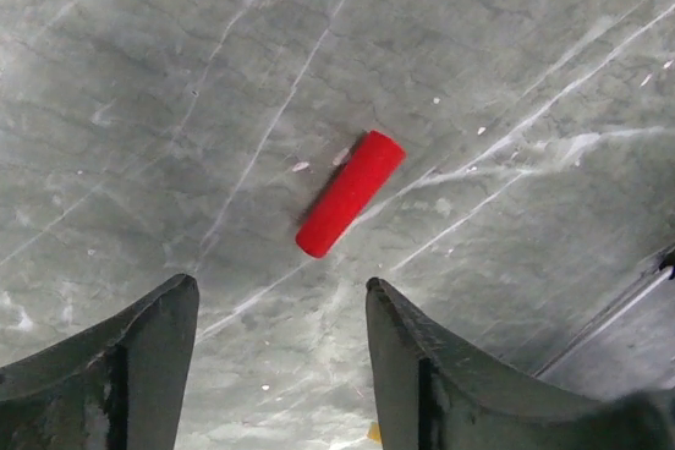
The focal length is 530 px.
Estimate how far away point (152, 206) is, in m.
0.15
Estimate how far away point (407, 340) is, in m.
0.10
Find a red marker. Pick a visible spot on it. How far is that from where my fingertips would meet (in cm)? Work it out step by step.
Where the fingertips would meet: pixel (280, 289), depth ≈ 14.9 cm
Red marker: pixel (373, 163), depth ≈ 15.5 cm
Forward = object depth - fingertip depth = 15.5 - 14.9 = 0.6 cm
Right of the fingertips ≈ 2.7 cm
Down from the fingertips ≈ -3.6 cm
Distance = sqrt(forward^2 + right^2 + down^2) = sqrt(0.6^2 + 2.7^2 + (-3.6)^2) = 4.5 cm
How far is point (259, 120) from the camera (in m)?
0.14
